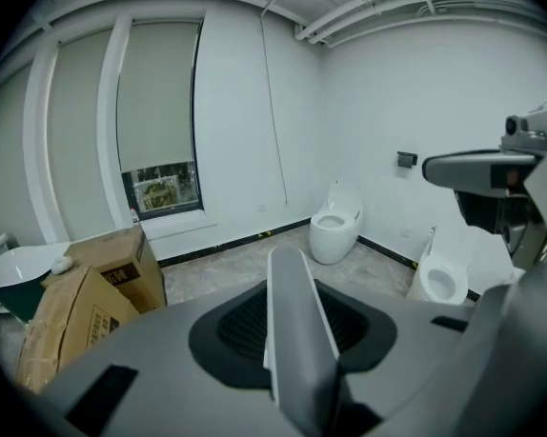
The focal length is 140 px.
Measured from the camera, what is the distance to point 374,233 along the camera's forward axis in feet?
4.615

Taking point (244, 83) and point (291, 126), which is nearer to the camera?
point (244, 83)

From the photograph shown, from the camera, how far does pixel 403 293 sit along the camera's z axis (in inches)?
33.49

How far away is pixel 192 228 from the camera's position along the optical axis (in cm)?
131.5

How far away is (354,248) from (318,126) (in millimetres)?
1605

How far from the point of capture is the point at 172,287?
1.056m

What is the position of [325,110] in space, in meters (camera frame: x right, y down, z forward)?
(0.661, -1.415, 1.527)

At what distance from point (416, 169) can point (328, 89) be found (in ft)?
4.773

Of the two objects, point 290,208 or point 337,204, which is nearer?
point 337,204

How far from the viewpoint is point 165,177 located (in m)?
1.250

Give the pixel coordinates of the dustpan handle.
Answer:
(297,330)

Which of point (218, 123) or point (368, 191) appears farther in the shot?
point (368, 191)

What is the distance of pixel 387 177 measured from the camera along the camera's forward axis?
45.54 inches

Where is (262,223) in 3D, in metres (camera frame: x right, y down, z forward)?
(-0.131, 0.058, 1.713)

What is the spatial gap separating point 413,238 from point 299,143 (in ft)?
5.325

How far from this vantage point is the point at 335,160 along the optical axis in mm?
1630

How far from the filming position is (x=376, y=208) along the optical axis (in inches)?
52.37

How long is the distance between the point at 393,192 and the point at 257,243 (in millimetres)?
1573
